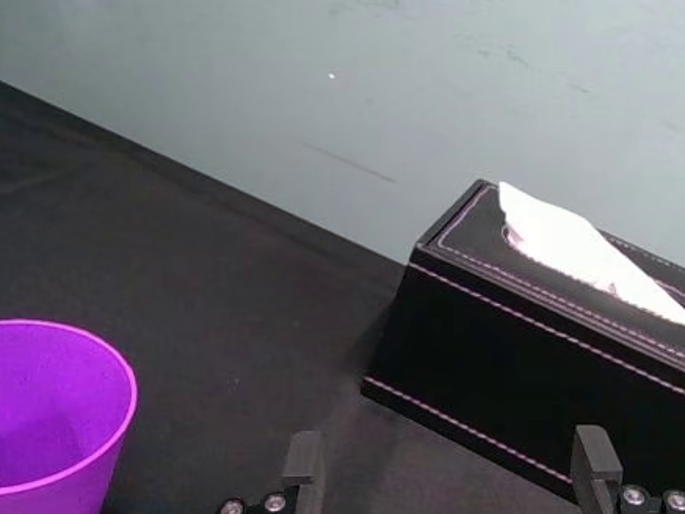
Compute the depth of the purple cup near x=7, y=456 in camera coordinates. Roughly 219 millimetres
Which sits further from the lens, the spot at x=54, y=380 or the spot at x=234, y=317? The spot at x=234, y=317
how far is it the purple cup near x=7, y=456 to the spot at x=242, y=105 Roughly 613 millimetres
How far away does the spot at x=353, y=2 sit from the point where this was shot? Roughly 670 millimetres
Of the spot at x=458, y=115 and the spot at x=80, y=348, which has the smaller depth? The spot at x=80, y=348
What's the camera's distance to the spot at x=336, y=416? Roughly 315 millimetres
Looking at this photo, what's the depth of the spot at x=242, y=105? Roughly 777 millimetres
